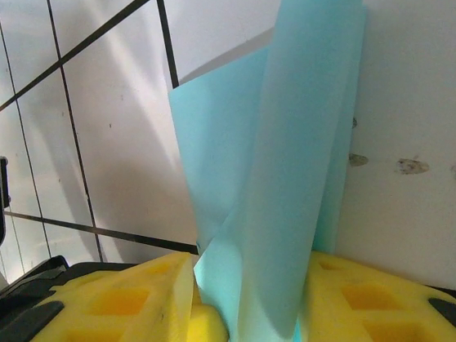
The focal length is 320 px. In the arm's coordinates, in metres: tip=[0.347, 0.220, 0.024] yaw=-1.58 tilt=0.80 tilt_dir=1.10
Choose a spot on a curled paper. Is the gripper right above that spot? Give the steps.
Curled paper: pixel (284, 154)
Where the gripper would land: (242, 268)
Gap right in the image ≈ 0.015 m
Gap up in the image ≈ 0.034 m
Image right, in the arm's axes = (cos(yaw), sin(yaw)) = (cos(-1.58), sin(-1.58)) = (-0.009, -1.000)
Image up, in the arm's axes = (-sin(yaw), cos(yaw)) = (1.000, -0.009)
Move = gap right × image right + gap up × image up = 0.015 × (-0.009, -1.000) + 0.034 × (1.000, -0.009) = (0.034, -0.015) m
Goal = tip + move = (0.347, 0.220) + (0.034, -0.015) = (0.381, 0.205) m
Distance to move = √(0.034² + (-0.015)²) = 0.037 m
Lined up (within 0.02 m)? 0.037 ≥ 0.02, so no
